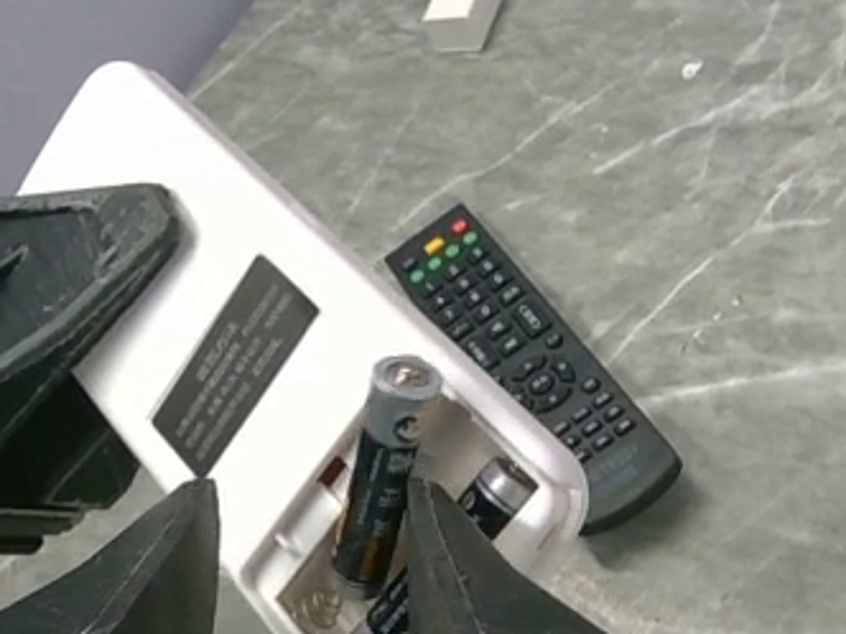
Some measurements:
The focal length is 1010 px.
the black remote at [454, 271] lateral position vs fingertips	Right: 5.3 cm.
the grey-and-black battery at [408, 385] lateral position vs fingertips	Right: 1.4 cm.
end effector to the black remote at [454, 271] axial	25.0 cm.
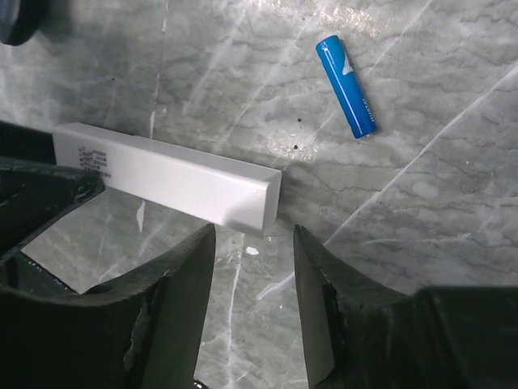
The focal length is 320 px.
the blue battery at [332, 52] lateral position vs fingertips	Right: 3.2 cm.
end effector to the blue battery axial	4.5 cm.
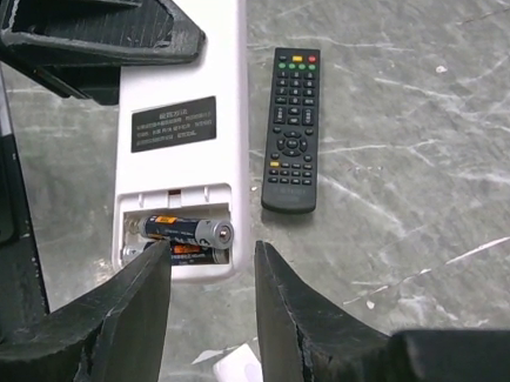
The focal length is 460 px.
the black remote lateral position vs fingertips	Right: 6.0 cm.
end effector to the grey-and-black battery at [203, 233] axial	1.2 cm.
